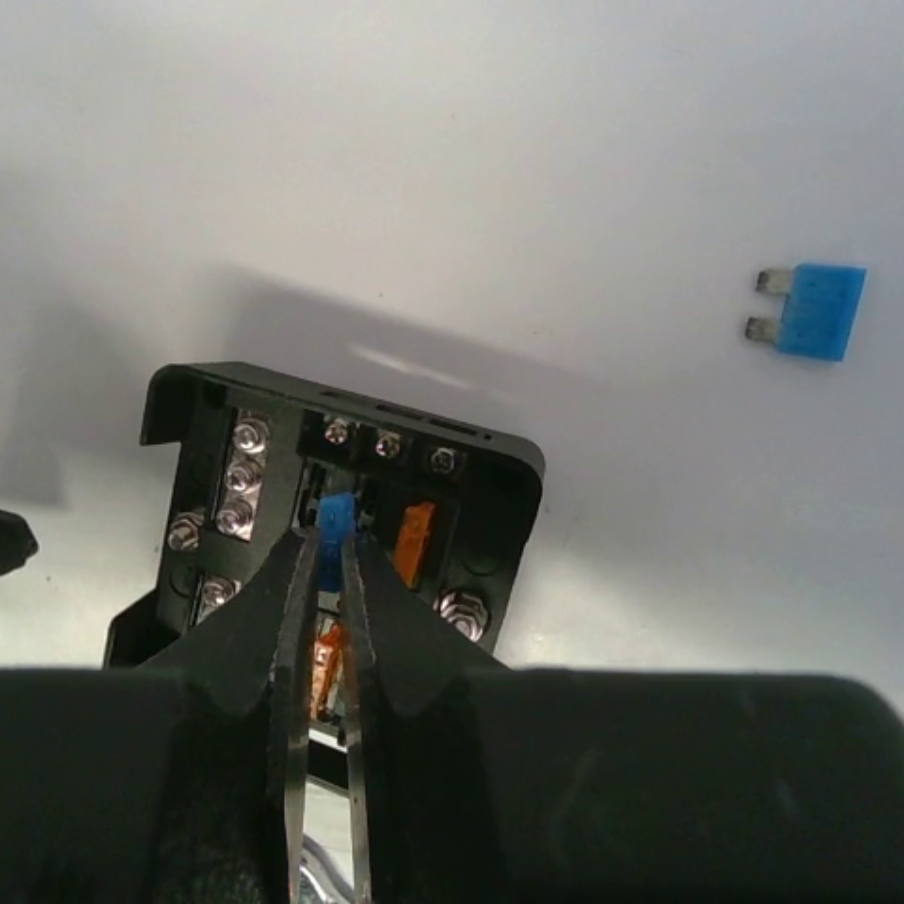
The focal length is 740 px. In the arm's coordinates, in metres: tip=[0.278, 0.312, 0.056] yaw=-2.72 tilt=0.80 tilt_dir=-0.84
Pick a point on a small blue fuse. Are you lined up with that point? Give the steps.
Small blue fuse: at (820, 292)
Going straight down, the gripper lands at: (314, 546)
Offset right in the picture: about 0.096 m
Offset up in the picture: about 0.051 m
Picture right, in the arm's axes = (cos(yaw), sin(yaw)) = (cos(-2.72), sin(-2.72)) = (-0.912, -0.409)
Picture up, in the arm's axes = (-sin(yaw), cos(yaw)) = (0.409, -0.912)
Move = offset right * picture right + offset up * picture up = 0.096 * (-0.912, -0.409) + 0.051 * (0.409, -0.912) = (-0.067, -0.086) m
Goal = tip + move = (0.278, 0.312) + (-0.067, -0.086) = (0.211, 0.226) m
Distance to move = sqrt((-0.067)^2 + (-0.086)^2) = 0.109 m
Lined up (within 0.02 m)? 0.109 >= 0.02, so no
